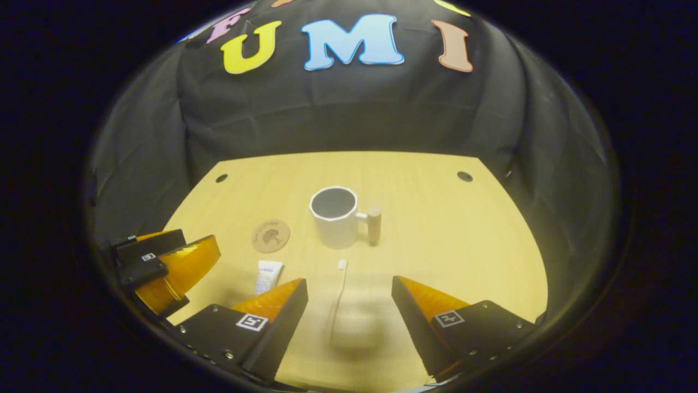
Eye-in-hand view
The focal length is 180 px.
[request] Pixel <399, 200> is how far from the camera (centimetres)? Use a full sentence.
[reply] The range from the camera to pixel <399, 200> is 41.6 centimetres.
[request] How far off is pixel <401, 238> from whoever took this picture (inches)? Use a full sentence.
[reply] Relative to the camera, pixel <401, 238> sits at a depth of 13.2 inches.
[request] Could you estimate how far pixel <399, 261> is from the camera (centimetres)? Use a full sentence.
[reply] Looking through the camera, pixel <399, 261> is about 29.5 centimetres away.
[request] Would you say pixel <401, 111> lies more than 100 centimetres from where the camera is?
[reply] nope
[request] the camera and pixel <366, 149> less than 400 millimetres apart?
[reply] nope
